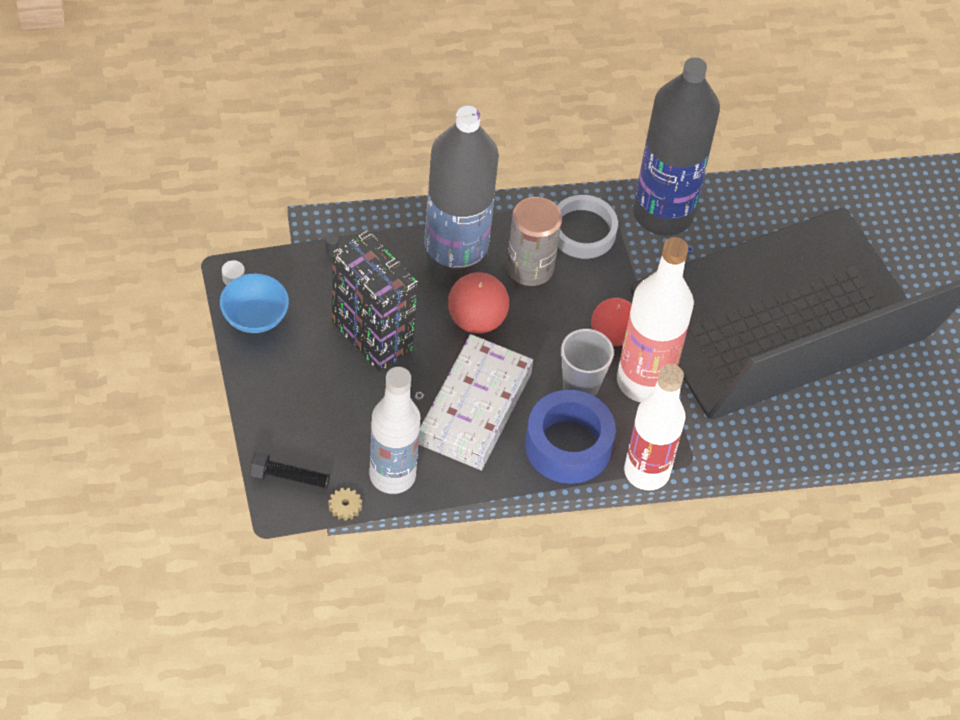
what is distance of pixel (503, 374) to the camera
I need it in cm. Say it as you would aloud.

two hundred ninety-two centimetres

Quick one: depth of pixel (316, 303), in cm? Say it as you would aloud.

three hundred one centimetres

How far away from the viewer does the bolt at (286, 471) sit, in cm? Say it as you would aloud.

two hundred eighty-four centimetres

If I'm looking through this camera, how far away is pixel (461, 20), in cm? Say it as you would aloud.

four hundred twenty-five centimetres

